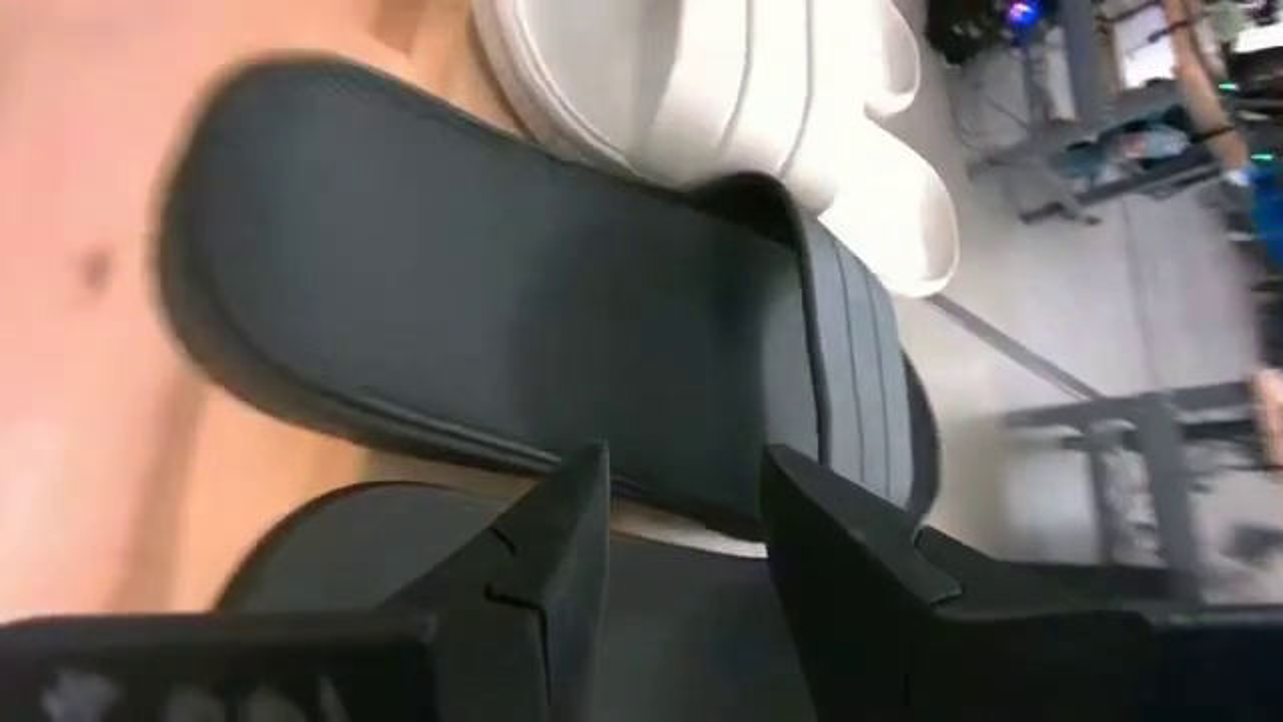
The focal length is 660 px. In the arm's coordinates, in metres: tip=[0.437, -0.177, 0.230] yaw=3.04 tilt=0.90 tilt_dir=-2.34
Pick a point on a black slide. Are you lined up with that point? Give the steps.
Black slide: at (502, 301)
Where the gripper would land if lowered vertically: (521, 494)
Gap right in the picture ≈ -0.010 m
Gap up in the picture ≈ 0.046 m
Picture right, in the arm's axes = (cos(yaw), sin(yaw)) = (cos(3.04), sin(3.04)) = (-0.995, 0.101)
Picture up, in the arm's axes = (-sin(yaw), cos(yaw)) = (-0.101, -0.995)
Move = gap right × picture right + gap up × picture up = -0.010 × (-0.995, 0.101) + 0.046 × (-0.101, -0.995) = (0.005, -0.047) m
Target = tip + move = (0.437, -0.177) + (0.005, -0.047) = (0.442, -0.224) m
Length of the move = √(0.005² + (-0.047)²) = 0.047 m
Lined up (within 0.02 m)? 0.047 ≥ 0.02, so no
